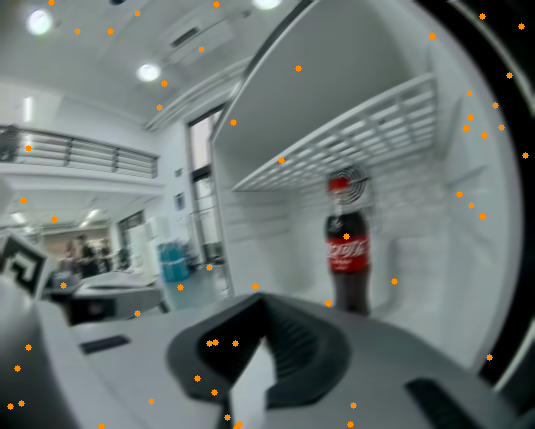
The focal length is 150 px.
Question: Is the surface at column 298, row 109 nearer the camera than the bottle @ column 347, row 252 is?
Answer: no

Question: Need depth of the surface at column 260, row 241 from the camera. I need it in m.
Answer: approximately 0.36 m

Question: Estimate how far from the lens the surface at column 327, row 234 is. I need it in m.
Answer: approximately 0.21 m

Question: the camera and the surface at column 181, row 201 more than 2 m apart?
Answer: yes

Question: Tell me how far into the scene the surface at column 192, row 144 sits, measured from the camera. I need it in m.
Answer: approximately 3.84 m

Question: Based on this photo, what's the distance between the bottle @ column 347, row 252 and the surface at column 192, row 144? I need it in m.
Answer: approximately 4.76 m

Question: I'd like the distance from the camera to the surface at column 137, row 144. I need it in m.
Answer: approximately 3.17 m

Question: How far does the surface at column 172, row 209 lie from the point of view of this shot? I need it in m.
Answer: approximately 3.85 m

